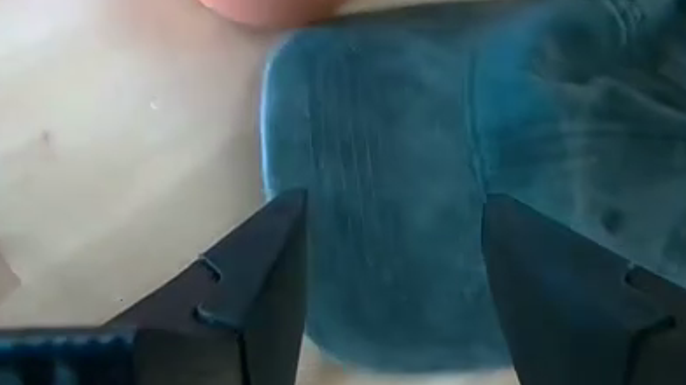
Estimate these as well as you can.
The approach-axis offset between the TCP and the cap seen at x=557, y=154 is 10 centimetres.
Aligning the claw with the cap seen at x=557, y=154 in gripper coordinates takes 7 centimetres right and 3 centimetres down.
